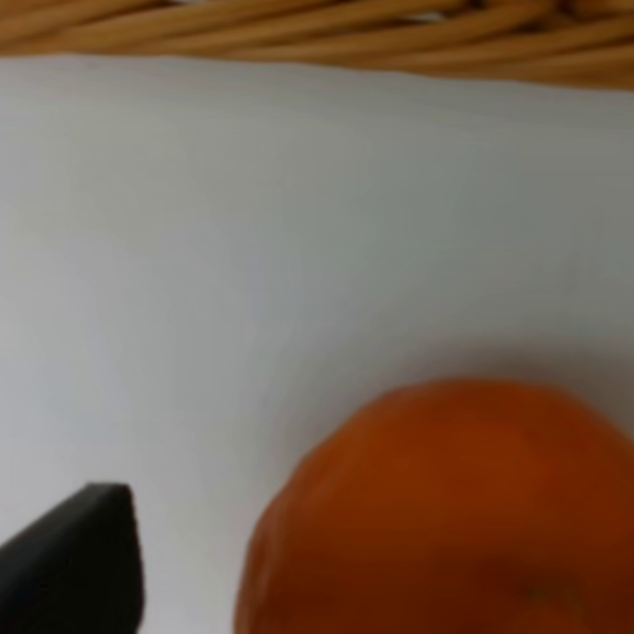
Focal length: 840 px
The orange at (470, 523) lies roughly 3mm from the fingertips.
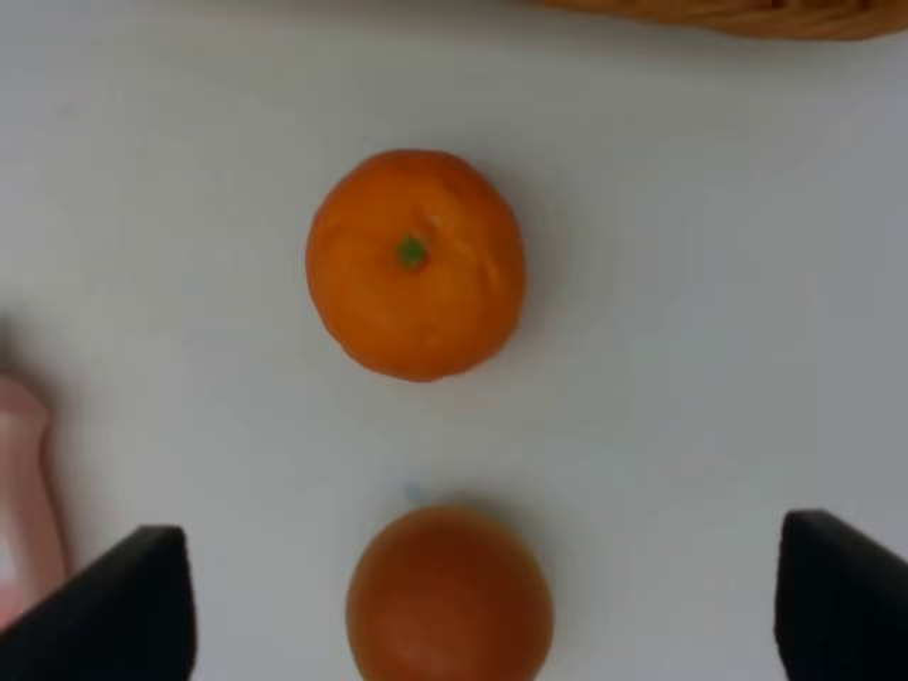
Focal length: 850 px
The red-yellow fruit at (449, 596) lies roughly 146mm from the fingertips.
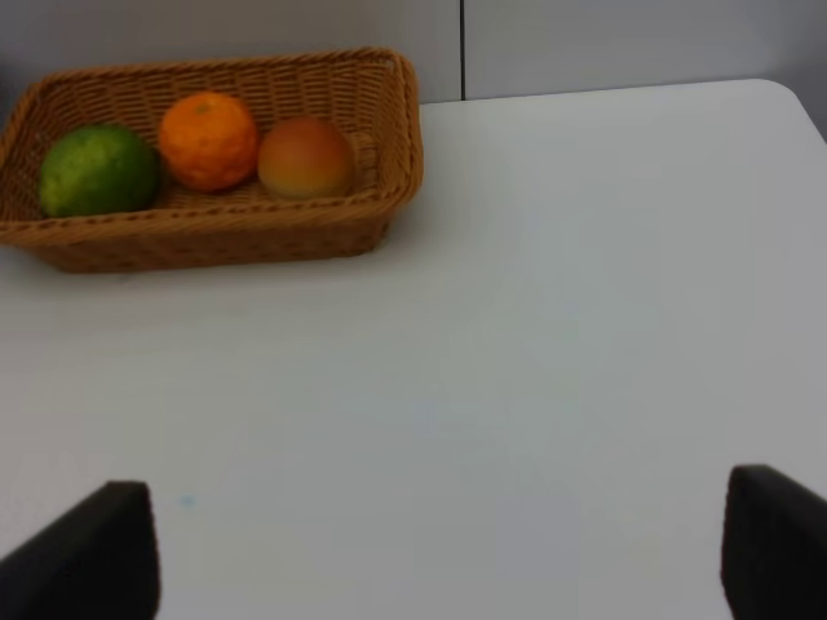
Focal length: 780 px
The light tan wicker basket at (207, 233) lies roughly 407mm from the fingertips.
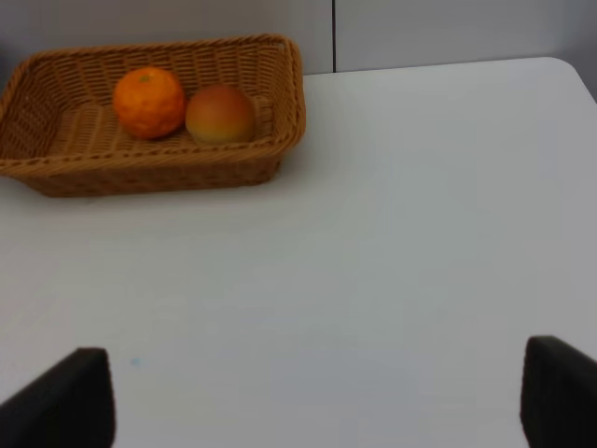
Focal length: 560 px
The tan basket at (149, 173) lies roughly 426mm from the fingertips.
